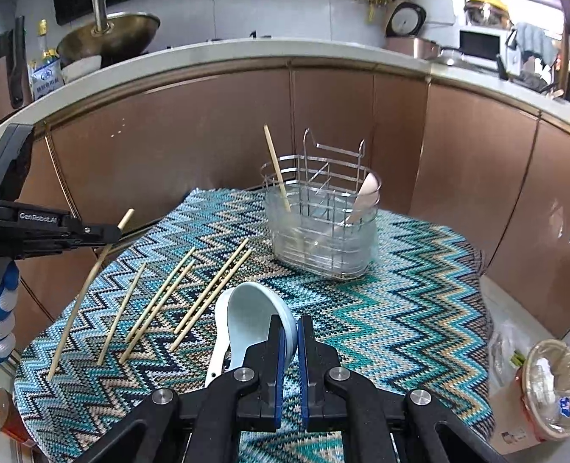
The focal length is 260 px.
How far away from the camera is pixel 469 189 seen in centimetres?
78.8

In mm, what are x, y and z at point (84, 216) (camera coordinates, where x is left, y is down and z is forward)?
(460, -48, 472)

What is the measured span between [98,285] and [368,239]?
16.84 inches

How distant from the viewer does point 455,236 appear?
395 mm

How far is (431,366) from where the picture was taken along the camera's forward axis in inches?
8.64

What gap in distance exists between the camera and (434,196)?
0.957 metres

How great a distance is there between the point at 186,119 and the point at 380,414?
58.4cm

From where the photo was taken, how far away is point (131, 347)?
0.260 metres

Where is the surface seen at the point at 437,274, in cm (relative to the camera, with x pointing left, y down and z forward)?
(-22.0, 5.8, 32.7)

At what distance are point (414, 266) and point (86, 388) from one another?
0.478 meters

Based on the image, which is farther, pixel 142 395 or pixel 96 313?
pixel 96 313

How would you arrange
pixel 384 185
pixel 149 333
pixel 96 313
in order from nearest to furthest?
pixel 149 333
pixel 96 313
pixel 384 185

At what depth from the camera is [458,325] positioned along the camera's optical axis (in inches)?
10.04

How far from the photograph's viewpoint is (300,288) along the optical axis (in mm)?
331

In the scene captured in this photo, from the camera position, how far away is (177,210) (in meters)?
0.535

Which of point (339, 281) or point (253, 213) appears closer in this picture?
point (339, 281)

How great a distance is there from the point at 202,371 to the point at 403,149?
96.1 cm

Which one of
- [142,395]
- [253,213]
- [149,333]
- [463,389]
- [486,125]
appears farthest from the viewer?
[486,125]

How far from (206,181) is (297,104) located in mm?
299

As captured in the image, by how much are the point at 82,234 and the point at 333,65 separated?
67.5cm

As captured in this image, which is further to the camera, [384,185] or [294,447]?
[384,185]

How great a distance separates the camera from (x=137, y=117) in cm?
44.1

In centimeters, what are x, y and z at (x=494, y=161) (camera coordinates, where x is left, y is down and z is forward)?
(-70.5, -26.1, 65.6)
